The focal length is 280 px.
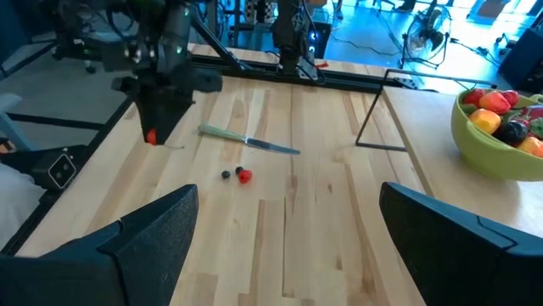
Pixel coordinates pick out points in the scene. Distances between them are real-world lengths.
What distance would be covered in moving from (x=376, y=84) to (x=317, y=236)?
0.54 metres

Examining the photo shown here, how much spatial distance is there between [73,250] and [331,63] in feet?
2.94

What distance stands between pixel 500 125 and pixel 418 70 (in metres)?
2.79

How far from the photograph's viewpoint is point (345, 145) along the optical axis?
23.69 inches

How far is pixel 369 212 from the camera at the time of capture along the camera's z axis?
479 millimetres

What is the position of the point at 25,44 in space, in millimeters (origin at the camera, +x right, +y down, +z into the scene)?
(-2176, -952, 2434)

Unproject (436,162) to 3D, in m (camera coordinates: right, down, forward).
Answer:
(0.223, 0.015, 0.367)

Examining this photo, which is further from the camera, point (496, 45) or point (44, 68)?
point (496, 45)

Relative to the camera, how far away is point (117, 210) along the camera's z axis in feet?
1.41

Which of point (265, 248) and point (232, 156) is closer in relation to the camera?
point (265, 248)

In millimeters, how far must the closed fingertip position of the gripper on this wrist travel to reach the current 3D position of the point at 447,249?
52

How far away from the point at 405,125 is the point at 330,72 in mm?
427

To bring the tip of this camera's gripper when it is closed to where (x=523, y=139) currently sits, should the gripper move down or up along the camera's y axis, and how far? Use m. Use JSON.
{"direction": "up", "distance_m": 0.031}

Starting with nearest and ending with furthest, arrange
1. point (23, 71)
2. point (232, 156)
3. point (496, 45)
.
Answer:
point (232, 156), point (23, 71), point (496, 45)

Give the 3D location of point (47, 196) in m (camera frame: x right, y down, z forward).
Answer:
(-0.351, 0.071, 0.430)

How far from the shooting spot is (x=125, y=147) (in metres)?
0.53

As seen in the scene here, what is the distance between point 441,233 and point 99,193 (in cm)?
49.8

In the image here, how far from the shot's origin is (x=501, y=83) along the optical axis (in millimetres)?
2714

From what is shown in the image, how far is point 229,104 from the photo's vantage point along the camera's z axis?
2.195ft

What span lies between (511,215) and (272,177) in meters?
0.34

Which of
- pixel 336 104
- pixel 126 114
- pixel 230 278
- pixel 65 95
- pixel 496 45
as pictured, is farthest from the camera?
pixel 496 45

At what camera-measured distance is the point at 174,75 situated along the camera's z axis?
36.0 centimetres

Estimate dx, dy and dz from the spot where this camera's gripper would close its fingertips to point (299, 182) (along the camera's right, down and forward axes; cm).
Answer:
(4.5, 3.8, 40.3)

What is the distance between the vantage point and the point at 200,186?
0.48 metres

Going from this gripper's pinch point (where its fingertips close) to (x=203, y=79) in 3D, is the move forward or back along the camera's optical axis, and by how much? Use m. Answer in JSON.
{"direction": "forward", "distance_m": 0.239}

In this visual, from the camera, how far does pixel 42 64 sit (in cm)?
222.6

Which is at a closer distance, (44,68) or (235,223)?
(235,223)
